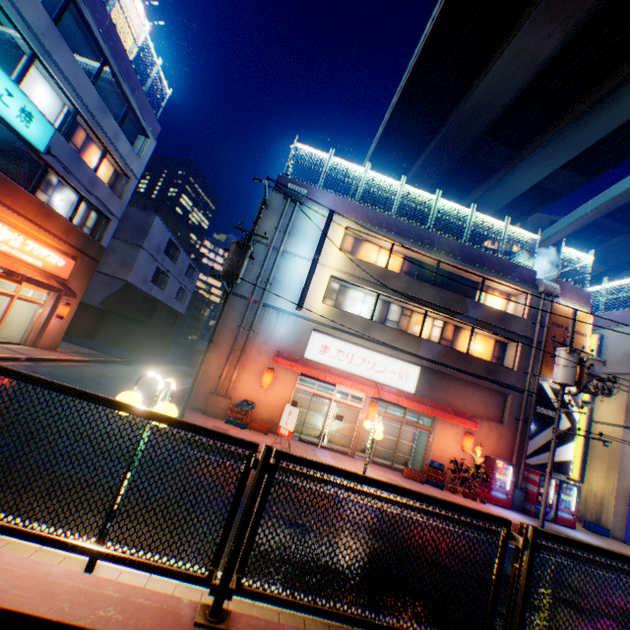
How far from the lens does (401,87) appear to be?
83.0 ft

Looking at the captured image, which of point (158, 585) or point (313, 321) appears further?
point (313, 321)

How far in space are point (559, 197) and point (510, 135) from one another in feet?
29.6

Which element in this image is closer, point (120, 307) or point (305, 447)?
point (305, 447)

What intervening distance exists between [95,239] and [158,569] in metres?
21.1

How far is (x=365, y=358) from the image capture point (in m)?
16.3

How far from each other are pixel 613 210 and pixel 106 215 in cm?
3937

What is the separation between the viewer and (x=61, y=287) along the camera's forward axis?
16406mm

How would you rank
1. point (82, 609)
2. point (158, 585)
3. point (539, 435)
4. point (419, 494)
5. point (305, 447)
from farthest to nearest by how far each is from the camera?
point (539, 435), point (305, 447), point (158, 585), point (419, 494), point (82, 609)

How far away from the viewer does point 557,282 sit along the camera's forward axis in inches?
725

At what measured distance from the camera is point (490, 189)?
2903 centimetres

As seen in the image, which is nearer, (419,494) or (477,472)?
(419,494)

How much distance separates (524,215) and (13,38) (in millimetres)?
39833

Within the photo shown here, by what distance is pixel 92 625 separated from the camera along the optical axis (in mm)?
2057

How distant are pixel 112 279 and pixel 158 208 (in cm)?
6400

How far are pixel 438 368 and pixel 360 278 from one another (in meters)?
6.27

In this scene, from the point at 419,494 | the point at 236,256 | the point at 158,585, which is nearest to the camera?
the point at 419,494

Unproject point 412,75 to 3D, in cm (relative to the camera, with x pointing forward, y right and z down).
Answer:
(2284, 710, -1738)

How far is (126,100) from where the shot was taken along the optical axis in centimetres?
1770

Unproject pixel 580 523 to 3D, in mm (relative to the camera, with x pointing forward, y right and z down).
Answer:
(17547, 14778, 11597)

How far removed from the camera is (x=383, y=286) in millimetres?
16828

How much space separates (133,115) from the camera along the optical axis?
18.8 meters

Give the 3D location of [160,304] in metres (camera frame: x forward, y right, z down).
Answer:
(32.62, -15.96, -1.07)
